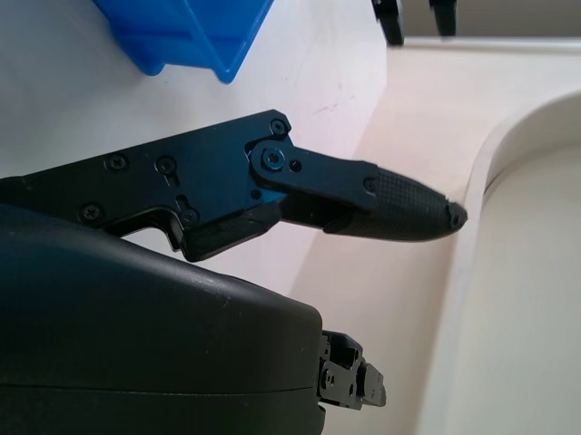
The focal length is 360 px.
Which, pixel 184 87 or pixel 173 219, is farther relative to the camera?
pixel 184 87

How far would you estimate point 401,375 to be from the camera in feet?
1.652

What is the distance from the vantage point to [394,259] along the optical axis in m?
0.593

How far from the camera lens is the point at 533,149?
2.075 ft

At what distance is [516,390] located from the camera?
1.521ft

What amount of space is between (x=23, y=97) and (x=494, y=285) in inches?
23.22

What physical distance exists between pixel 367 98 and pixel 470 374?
1.698 ft

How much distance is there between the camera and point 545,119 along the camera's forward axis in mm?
594

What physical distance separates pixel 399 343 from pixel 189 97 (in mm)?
439

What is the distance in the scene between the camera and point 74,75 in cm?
21.2

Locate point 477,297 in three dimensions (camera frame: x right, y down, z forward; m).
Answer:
(0.272, 0.120, 0.535)

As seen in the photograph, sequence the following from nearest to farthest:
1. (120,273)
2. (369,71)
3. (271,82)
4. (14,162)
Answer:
(120,273) → (14,162) → (271,82) → (369,71)

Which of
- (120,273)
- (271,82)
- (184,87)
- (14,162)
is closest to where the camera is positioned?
(120,273)

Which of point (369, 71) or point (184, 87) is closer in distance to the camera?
point (184, 87)

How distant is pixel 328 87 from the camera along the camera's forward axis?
53.4 cm

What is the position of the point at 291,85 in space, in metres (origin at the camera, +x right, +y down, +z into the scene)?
(-0.008, -0.164, 0.438)

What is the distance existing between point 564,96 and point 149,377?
72.1 cm

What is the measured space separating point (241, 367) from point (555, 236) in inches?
25.09

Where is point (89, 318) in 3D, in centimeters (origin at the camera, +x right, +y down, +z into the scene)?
(-3.2, 1.5, 5.4)

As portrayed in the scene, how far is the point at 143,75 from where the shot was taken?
0.829 feet

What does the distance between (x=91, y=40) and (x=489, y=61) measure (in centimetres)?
82.2

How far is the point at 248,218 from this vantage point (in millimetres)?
88

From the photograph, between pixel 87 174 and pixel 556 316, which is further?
pixel 556 316
